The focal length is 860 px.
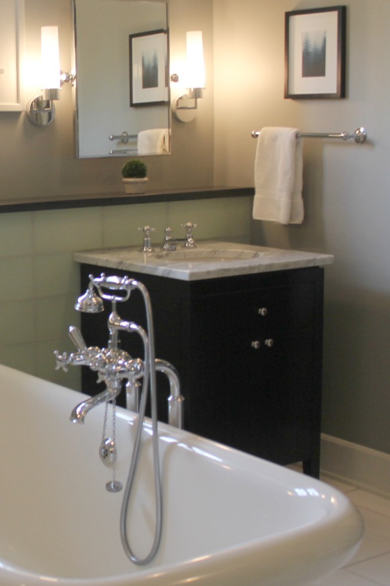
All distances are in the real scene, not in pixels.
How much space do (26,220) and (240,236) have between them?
101 cm

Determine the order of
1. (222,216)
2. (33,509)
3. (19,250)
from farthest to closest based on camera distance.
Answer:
(222,216) → (19,250) → (33,509)

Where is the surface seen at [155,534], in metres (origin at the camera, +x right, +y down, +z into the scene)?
(-0.10, 0.59, 2.08)

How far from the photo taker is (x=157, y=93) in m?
3.54

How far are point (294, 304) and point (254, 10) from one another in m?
1.31

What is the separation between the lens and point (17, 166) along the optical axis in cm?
324

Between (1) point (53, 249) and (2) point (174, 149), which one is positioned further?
(2) point (174, 149)

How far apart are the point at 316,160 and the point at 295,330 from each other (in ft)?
2.40

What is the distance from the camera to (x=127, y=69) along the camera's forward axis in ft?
11.3

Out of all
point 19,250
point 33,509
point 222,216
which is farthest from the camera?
point 222,216

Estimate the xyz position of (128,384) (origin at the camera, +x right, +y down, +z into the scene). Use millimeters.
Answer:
(-175, 241, 2252)

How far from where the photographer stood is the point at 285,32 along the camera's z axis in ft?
11.0

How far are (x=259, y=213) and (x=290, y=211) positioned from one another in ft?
0.52

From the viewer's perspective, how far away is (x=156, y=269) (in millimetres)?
2814

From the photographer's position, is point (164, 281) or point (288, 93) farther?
point (288, 93)

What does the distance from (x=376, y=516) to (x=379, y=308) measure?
0.75m

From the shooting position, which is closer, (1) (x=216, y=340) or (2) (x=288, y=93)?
(1) (x=216, y=340)

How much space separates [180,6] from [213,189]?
0.79 meters

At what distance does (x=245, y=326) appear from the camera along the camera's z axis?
2877mm

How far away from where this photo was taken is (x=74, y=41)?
3.29 m

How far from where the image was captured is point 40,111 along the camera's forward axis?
323 cm

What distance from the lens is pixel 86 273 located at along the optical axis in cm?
312

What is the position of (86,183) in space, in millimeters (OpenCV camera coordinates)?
(-437, -441, 3441)
